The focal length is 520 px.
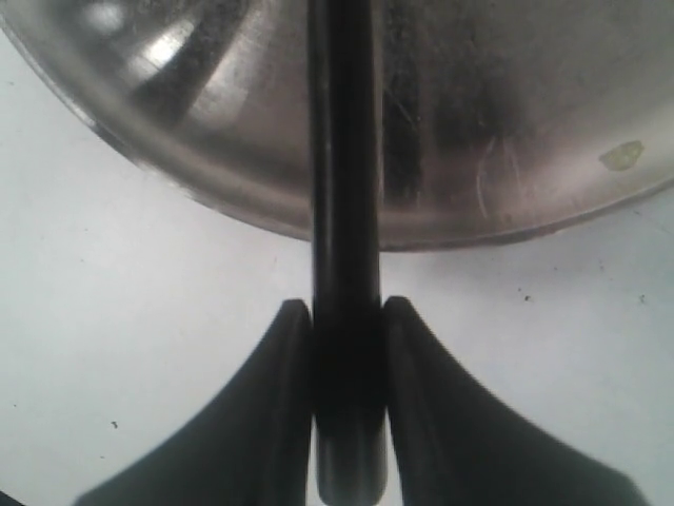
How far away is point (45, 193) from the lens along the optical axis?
0.611 ft

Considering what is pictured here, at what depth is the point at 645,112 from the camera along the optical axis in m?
0.132

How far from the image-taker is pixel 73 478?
216mm

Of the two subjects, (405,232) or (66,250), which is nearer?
(405,232)

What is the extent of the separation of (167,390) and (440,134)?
135mm

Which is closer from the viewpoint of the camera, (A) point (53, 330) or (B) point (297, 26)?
(B) point (297, 26)

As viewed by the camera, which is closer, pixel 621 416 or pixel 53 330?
pixel 621 416

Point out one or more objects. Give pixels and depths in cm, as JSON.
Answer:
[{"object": "plate", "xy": [620, 156], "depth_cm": 13.5}]

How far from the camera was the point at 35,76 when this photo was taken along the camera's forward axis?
176 mm

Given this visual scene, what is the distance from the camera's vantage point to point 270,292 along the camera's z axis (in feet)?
0.571

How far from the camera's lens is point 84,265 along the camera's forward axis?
190mm

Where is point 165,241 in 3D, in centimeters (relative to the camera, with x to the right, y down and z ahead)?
(-5.9, 0.5, 17.9)

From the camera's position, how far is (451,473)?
2.33 inches

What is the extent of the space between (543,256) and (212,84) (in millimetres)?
109

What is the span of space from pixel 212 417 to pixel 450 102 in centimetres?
10.4

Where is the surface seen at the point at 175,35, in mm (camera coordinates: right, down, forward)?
(-46, -55, 151)

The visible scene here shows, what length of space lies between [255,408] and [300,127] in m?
0.093

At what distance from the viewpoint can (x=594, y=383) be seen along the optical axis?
15.5 centimetres
